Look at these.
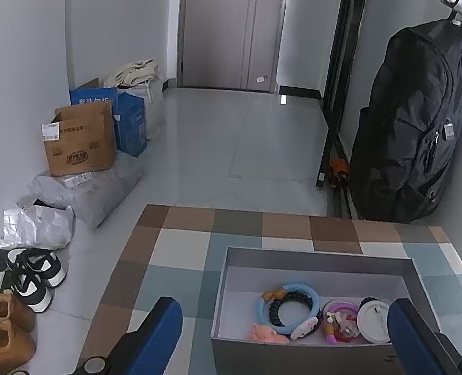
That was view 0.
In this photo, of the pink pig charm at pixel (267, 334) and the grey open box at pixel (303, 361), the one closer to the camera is the grey open box.
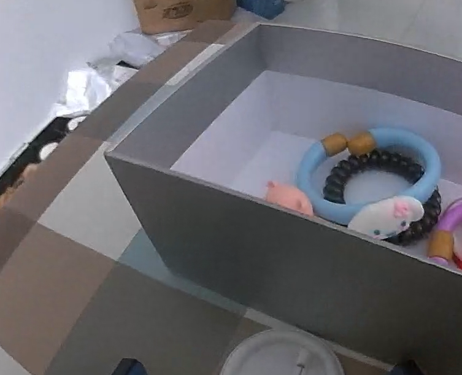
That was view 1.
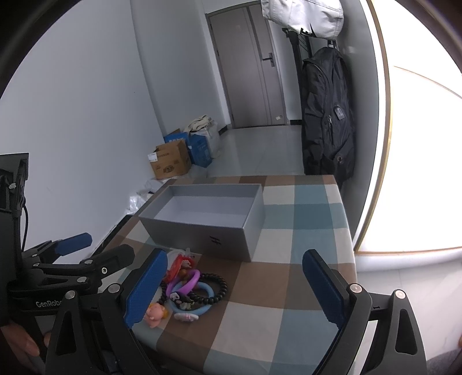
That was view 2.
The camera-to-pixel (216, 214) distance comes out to 12.8 inches.
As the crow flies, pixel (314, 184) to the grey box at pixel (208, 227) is 9.5 inches.
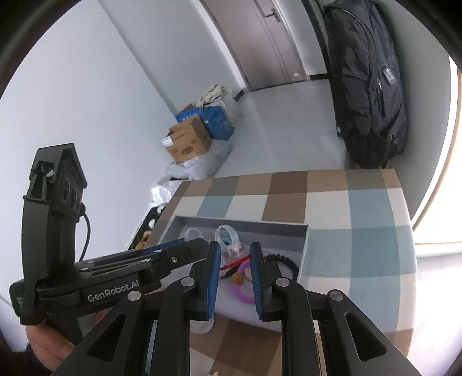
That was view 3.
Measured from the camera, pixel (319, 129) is 40.5 inches away.
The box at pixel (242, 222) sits 7.5 inches from the camera.
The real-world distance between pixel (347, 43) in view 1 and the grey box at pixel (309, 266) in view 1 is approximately 3.9 inches.
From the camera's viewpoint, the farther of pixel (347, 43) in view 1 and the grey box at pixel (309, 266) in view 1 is pixel (347, 43) in view 1.
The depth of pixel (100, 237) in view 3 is 31.2 inches.
